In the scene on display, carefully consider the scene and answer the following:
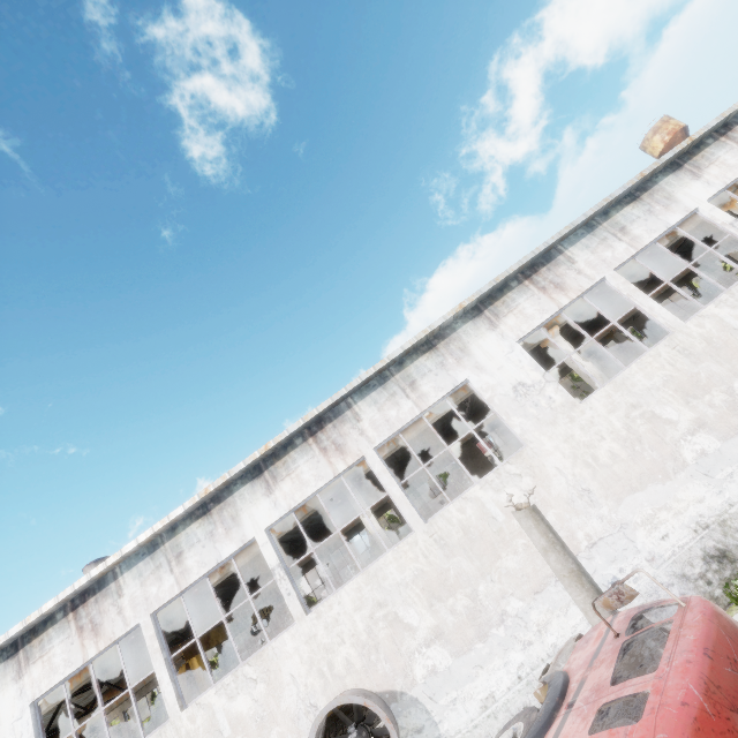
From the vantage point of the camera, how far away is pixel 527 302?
12.3 m

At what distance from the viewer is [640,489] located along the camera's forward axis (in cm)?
977

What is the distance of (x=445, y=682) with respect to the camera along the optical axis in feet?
29.7

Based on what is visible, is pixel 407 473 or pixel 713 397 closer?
pixel 713 397

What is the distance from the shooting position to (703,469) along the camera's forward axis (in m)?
9.66

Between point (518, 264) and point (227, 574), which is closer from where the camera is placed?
point (518, 264)

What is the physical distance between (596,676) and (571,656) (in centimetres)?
117

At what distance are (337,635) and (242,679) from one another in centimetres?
281

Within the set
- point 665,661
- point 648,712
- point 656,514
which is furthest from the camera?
point 656,514

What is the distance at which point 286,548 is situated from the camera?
26.6 m

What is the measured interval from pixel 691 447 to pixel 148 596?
16.1 meters

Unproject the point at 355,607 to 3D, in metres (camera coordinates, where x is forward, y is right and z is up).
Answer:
(10.01, -0.36, -6.46)

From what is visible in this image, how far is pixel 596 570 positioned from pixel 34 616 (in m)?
16.1

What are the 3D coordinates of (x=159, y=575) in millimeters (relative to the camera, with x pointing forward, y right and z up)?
(11297, -6407, -6337)

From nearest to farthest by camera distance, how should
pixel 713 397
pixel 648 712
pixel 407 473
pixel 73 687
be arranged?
pixel 648 712
pixel 713 397
pixel 73 687
pixel 407 473

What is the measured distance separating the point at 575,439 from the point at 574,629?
465 cm

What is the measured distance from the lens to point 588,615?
5309 millimetres

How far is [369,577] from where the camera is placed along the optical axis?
10211 millimetres

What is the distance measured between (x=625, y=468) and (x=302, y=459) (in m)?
9.25

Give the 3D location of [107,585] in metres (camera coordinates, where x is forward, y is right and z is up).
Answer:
(11.49, -8.13, -6.73)

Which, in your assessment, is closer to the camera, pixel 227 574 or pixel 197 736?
pixel 197 736

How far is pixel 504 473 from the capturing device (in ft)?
34.6

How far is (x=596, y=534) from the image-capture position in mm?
9578
